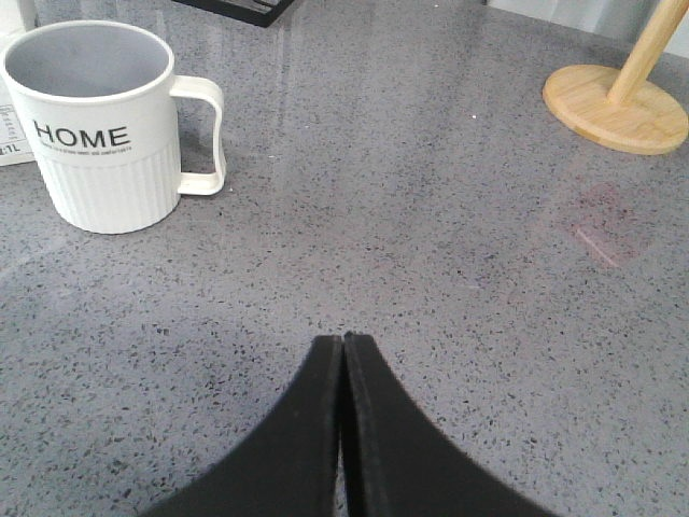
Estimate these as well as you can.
(1) I'm wondering how far the spot at pixel (368,374) is from the spot at pixel (222,487). [centimeters] A rough figure will do. Leave out the unit.
Solution: 4
(2) Which is closer to where the photo was taken from, the spot at pixel (588,24) or the spot at pixel (368,374)?
Solution: spot at pixel (368,374)
(3) Roughly how far is the spot at pixel (588,24) from the spot at pixel (680,130) in the actual scene in centimeters? A rough figure will do. Leave out the unit.
Solution: 22
(4) Is the spot at pixel (680,130) less than 64 cm out from the lens? Return a boolean.
Solution: True
(5) How far from the camera would you say the spot at pixel (222,487) is in centimeters? A rough figure will do. Leave out the unit.
Solution: 6
